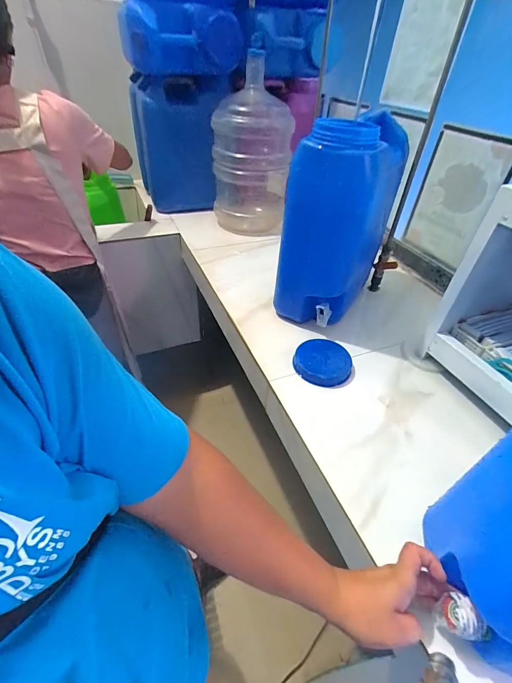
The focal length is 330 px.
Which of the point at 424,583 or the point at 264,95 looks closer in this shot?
the point at 424,583

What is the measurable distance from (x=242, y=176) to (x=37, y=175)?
0.578 metres

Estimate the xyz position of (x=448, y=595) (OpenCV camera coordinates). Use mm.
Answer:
(223, 295, 384)

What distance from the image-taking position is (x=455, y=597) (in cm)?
37.4

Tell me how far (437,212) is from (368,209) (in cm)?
47.3

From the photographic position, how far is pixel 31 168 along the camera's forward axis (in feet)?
2.501

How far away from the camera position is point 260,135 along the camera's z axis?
3.233ft

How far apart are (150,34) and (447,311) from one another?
3.740 ft

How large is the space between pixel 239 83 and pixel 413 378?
1023 mm

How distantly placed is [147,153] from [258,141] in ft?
2.207

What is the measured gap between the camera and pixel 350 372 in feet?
2.235

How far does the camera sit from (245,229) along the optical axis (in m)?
1.195

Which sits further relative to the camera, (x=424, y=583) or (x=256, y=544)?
(x=424, y=583)

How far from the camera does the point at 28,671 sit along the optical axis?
0.661ft

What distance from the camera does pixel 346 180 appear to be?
594mm

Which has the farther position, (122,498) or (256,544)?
(256,544)

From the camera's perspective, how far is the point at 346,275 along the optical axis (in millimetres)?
690

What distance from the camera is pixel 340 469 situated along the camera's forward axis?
0.540 metres

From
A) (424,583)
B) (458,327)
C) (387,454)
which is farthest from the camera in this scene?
(458,327)

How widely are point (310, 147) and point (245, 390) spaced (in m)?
1.279

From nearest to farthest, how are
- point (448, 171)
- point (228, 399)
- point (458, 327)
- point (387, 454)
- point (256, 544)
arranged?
1. point (256, 544)
2. point (387, 454)
3. point (458, 327)
4. point (448, 171)
5. point (228, 399)

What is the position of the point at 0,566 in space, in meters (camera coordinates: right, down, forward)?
(-0.128, 0.113, 0.166)

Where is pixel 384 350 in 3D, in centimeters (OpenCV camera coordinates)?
(29.5, 2.1, 76.3)
